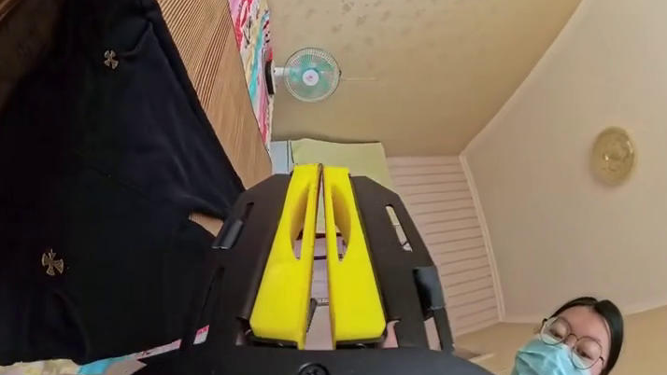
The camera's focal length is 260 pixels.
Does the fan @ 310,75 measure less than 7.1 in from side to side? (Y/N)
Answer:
N.
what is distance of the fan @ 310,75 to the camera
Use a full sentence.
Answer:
The distance between the lens and the fan @ 310,75 is 77.4 in.
